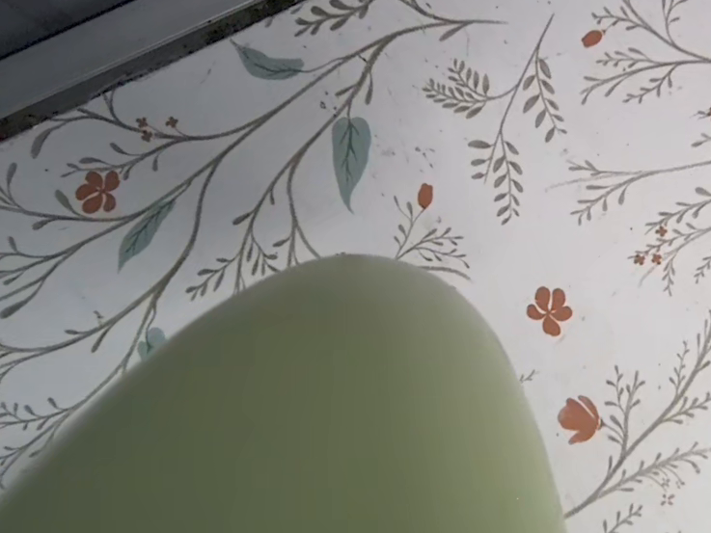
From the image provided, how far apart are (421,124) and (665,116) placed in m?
0.095

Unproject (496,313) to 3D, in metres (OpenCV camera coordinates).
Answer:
(0.054, 0.017, 0.242)

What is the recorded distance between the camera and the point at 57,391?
11.16 inches

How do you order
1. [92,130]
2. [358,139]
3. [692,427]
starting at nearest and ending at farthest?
1. [692,427]
2. [358,139]
3. [92,130]

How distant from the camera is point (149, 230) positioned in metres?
0.280

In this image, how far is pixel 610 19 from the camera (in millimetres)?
240

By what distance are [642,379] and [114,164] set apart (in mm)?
214

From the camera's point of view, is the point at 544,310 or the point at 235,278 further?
the point at 235,278

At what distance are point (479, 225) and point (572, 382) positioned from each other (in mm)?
66

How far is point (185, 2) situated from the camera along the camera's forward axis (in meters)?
0.301

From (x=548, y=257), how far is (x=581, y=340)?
3.2 centimetres

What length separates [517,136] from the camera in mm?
246

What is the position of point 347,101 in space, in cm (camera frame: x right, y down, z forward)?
(0.0, -6.0, 26.5)

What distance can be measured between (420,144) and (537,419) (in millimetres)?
108

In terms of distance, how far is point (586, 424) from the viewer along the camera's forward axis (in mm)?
229

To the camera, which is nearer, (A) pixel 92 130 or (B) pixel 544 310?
(B) pixel 544 310

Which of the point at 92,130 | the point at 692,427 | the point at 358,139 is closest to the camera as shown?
the point at 692,427

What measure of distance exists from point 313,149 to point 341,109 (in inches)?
0.71

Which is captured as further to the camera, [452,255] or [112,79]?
[112,79]

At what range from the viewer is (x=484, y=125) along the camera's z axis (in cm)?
25.0

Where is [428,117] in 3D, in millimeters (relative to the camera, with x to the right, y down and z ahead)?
(30, -54, 256)

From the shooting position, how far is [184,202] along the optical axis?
0.278m

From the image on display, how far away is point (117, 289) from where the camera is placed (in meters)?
0.281
